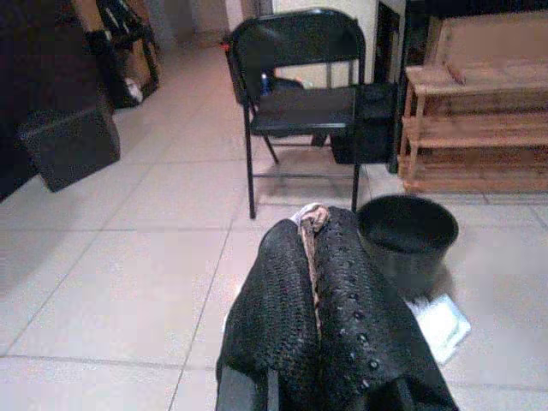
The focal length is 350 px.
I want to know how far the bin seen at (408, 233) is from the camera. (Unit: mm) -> ~972 mm.
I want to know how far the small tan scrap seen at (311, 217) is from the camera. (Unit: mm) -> ~93 mm.
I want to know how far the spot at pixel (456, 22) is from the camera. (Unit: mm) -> ~1113 mm.
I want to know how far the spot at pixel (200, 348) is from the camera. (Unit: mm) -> ~895 mm.
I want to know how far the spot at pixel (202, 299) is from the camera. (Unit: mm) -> ~1020 mm.
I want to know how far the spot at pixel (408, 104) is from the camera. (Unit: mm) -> ~1216 mm.
